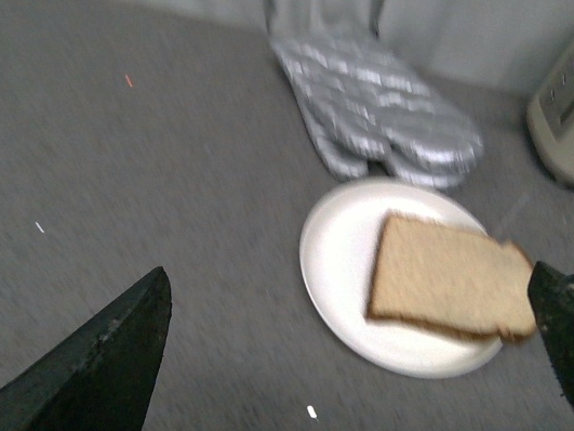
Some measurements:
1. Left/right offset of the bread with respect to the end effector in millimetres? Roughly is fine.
111 mm to the right
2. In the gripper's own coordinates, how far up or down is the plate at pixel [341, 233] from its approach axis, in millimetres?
163 mm down
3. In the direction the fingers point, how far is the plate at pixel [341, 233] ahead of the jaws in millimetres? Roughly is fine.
~256 mm
